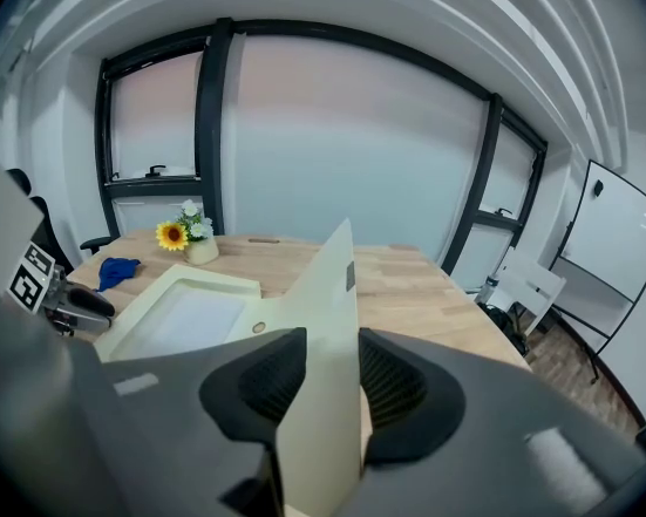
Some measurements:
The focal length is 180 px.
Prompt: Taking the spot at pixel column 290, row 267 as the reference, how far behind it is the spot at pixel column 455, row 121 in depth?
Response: 7.1 inches.

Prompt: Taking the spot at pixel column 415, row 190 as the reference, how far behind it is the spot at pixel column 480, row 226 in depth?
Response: 5.7 inches.

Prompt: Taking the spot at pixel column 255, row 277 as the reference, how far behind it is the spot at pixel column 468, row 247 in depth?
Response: 28.2 inches.

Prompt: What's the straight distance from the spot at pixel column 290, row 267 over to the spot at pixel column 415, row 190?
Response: 35.6 inches.

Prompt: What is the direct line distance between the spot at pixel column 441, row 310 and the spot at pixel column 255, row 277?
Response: 20.7 inches.

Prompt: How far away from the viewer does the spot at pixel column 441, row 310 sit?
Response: 16.7 inches.

